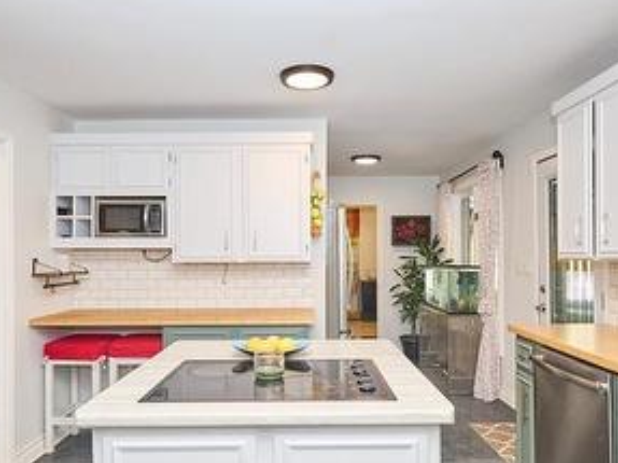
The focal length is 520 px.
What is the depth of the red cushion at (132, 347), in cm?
362.5
